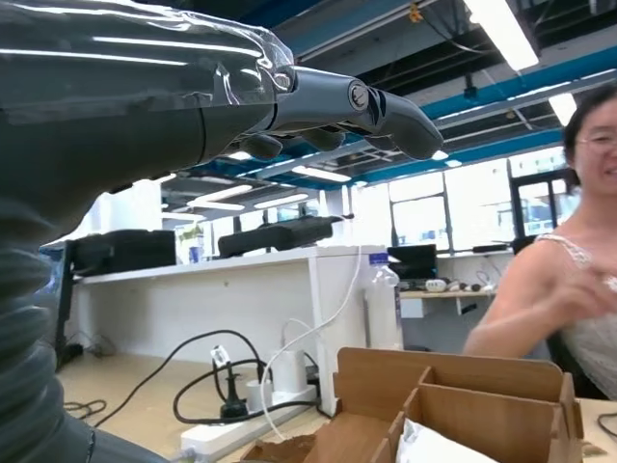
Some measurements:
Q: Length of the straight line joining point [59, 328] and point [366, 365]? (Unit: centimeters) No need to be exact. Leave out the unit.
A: 108
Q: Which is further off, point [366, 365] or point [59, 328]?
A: point [59, 328]
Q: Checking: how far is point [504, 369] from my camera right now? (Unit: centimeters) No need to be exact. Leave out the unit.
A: 29
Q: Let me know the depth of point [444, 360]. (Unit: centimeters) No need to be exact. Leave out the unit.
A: 31
